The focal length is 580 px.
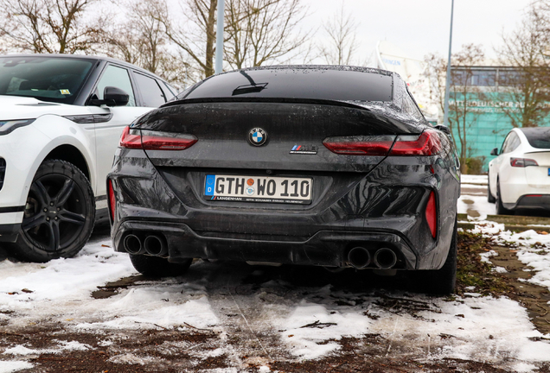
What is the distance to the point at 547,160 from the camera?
830 cm

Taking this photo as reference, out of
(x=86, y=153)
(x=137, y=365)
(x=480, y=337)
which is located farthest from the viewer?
(x=86, y=153)

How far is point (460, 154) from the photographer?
39.9 meters

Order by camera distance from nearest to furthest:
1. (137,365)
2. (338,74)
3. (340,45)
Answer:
(137,365) → (338,74) → (340,45)

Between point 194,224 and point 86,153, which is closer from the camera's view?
point 194,224

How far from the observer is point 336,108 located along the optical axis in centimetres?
310

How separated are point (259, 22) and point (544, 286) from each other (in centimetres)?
1911

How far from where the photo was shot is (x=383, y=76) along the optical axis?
409cm

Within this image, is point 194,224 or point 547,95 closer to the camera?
point 194,224

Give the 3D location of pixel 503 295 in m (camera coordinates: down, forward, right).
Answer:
(0.74, 3.90, 1.55)

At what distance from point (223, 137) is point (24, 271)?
2051 mm

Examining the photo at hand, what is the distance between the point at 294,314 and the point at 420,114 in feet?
5.85

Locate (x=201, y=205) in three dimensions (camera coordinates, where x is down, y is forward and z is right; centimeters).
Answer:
(11, 318, -40)

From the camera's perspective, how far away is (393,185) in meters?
2.99

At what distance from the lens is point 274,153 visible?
10.1ft

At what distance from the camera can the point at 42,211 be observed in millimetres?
4488

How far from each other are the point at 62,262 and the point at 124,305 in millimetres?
1332

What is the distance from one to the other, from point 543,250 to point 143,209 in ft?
13.7

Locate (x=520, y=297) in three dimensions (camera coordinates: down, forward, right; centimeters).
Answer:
(75, 387, 165)

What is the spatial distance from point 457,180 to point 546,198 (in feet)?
17.0

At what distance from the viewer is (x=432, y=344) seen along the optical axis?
2.84 metres

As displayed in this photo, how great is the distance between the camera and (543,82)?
19.2m

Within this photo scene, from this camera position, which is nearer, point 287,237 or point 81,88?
point 287,237
